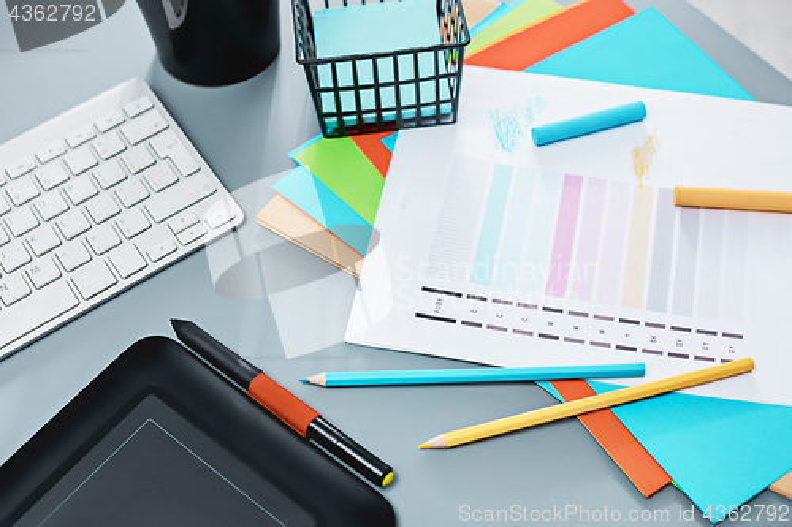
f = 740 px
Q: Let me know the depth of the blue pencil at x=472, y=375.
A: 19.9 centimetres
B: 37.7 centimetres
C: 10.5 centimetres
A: B
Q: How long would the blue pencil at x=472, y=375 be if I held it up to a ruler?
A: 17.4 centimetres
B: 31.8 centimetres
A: A
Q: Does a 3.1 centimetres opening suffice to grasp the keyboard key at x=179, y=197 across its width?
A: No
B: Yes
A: B
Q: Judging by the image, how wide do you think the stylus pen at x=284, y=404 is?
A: 1.4 centimetres
